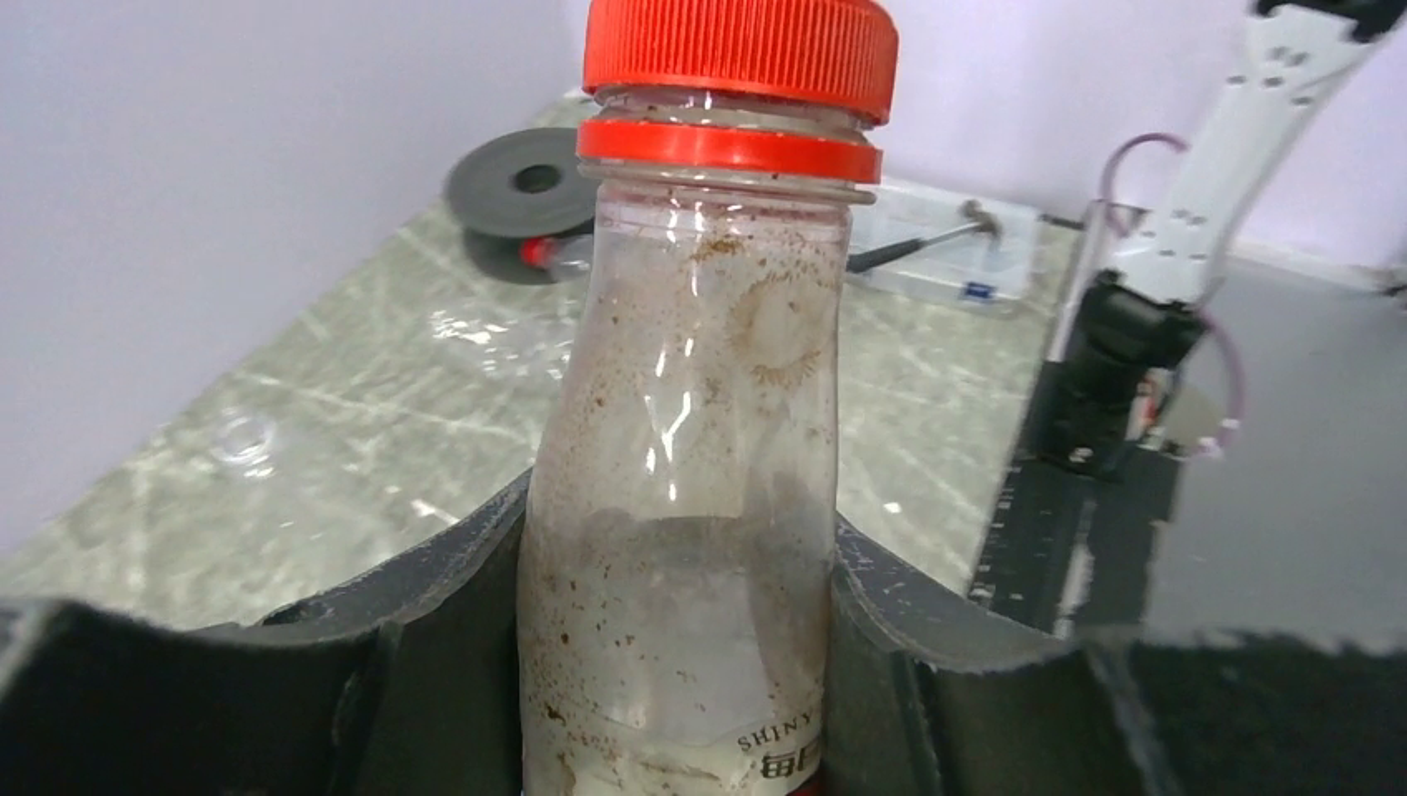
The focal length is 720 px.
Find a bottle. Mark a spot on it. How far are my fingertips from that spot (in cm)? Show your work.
Where the fingertips would meet: pixel (672, 486), depth ≈ 14.9 cm
Bottle: pixel (676, 559), depth ≈ 8.9 cm
Ahead = object depth - fingertip depth = 8.9 - 14.9 = -6.0 cm
Right of the fingertips ≈ 0.3 cm
Down from the fingertips ≈ 0.2 cm
Straight-line distance = √(ahead² + right² + down²) = √((-6.0)² + 0.3² + 0.2²) = 6.0 cm
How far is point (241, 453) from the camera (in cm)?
63.9
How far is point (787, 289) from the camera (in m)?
0.087
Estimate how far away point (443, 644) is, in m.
0.077
